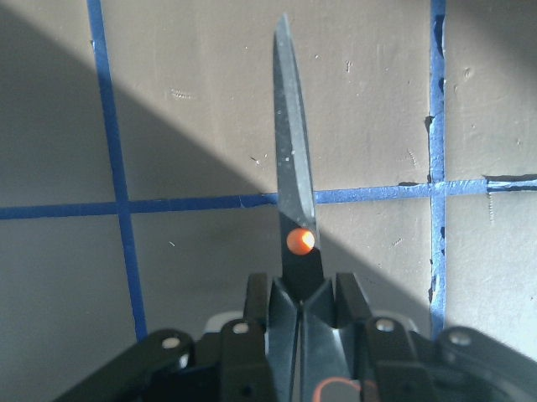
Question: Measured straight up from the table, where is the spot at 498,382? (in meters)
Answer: about 0.19 m

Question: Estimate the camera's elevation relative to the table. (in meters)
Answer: about 0.28 m

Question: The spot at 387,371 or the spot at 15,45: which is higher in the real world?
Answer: the spot at 387,371

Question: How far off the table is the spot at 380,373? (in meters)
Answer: about 0.20 m

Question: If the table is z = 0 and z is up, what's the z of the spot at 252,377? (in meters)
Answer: about 0.20 m

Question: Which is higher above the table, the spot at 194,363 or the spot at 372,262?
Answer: the spot at 194,363

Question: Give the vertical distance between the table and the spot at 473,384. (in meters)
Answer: about 0.19 m

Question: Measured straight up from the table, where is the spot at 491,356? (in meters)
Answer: about 0.19 m

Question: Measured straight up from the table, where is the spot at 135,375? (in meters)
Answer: about 0.20 m

